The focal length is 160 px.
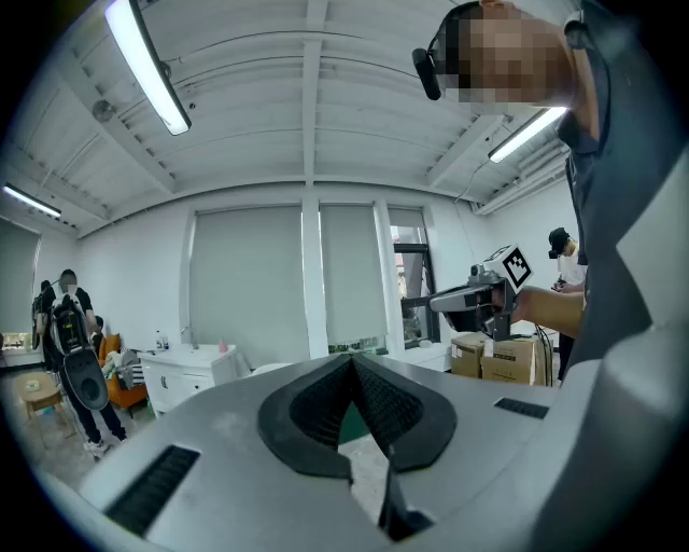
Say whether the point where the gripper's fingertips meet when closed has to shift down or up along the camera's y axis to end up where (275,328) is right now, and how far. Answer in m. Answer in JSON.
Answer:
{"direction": "down", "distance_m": 0.555}

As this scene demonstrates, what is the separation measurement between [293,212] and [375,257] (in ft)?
4.048

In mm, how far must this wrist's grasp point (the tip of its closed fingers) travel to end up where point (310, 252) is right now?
1778

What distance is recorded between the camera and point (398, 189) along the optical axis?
84.88 inches

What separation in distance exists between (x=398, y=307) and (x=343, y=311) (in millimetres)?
662

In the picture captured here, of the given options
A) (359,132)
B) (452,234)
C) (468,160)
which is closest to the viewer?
(359,132)

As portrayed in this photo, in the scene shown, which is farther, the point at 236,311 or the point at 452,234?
the point at 452,234

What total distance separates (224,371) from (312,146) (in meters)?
2.330

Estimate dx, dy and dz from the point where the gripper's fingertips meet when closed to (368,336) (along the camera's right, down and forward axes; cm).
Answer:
(25.8, 69.8, 182.6)

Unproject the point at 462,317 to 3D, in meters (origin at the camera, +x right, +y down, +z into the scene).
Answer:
(0.238, 0.085, 0.291)

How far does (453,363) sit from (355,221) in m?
2.299

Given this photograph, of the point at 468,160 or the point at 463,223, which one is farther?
the point at 463,223

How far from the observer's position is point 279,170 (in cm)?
166.6

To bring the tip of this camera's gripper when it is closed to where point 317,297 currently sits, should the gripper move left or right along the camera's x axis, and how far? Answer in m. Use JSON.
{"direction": "left", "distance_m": 0.336}

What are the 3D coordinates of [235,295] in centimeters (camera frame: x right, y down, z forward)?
(-134.7, 23.7, 172.9)

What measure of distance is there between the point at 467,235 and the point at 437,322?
4.987ft

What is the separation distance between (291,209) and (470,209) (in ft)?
9.996

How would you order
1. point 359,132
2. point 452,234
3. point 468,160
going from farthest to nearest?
point 452,234 → point 468,160 → point 359,132

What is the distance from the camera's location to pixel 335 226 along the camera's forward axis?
2.073 meters

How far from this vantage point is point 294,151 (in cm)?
152.3

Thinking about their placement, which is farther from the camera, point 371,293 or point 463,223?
point 463,223

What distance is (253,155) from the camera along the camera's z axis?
1449 millimetres

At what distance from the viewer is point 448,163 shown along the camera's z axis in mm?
1602

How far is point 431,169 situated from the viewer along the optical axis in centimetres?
190.4

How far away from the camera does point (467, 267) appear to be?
2.185m

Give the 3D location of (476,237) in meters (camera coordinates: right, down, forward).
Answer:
(2.223, -0.665, 2.337)

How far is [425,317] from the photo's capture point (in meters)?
2.411
